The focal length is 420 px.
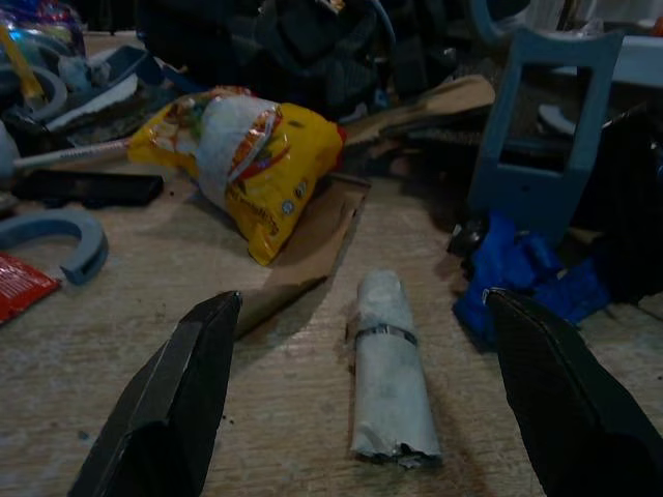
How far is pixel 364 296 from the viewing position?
0.168 meters

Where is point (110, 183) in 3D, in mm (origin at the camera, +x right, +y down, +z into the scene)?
(-132, -36, 250)

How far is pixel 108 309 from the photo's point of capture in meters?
0.183

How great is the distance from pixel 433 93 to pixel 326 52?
0.220 feet

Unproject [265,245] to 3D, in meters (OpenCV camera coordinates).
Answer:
(-0.031, 0.001, 0.201)

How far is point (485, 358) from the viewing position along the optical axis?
0.160 m

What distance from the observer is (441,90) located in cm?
24.2

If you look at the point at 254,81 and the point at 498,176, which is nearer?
the point at 498,176

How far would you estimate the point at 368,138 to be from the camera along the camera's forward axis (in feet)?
0.763

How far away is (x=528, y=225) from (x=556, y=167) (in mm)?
27

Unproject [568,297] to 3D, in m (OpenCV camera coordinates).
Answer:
(0.092, 0.021, 0.162)

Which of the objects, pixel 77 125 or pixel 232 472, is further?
pixel 77 125

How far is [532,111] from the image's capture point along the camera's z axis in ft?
0.627

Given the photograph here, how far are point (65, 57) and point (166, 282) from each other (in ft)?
0.836

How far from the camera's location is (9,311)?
0.176 metres

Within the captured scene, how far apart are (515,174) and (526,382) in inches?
4.54

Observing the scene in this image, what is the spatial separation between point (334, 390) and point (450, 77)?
20.5 centimetres

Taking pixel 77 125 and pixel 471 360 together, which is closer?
pixel 471 360

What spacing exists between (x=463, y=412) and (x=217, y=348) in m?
0.095

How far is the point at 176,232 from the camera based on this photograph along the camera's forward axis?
0.754 ft

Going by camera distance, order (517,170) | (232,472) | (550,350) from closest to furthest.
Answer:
(550,350) → (232,472) → (517,170)

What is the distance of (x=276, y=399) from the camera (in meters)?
0.148

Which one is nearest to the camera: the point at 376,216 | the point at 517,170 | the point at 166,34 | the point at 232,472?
the point at 232,472
